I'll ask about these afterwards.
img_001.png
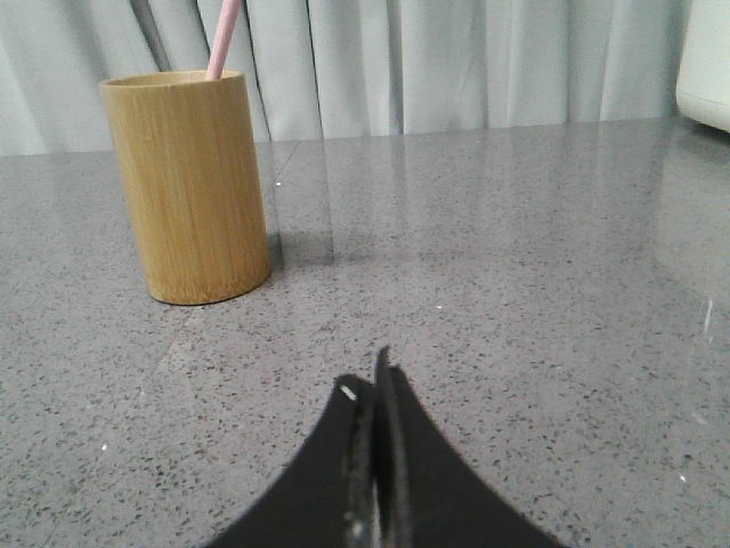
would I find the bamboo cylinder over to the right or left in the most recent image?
left
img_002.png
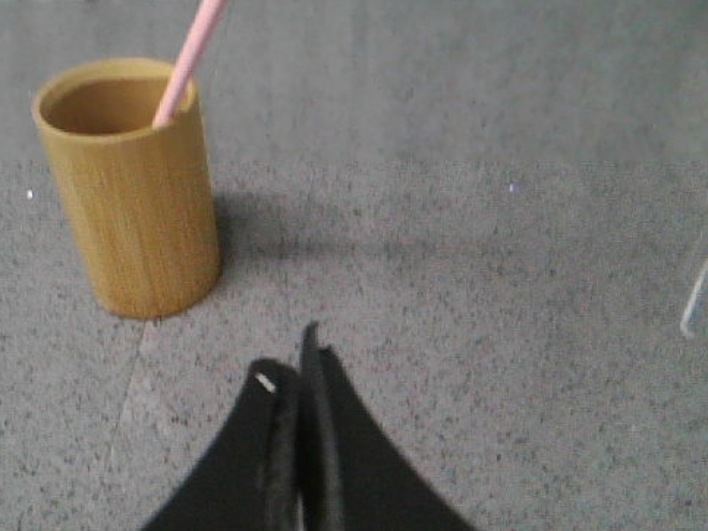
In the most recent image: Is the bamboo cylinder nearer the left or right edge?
left
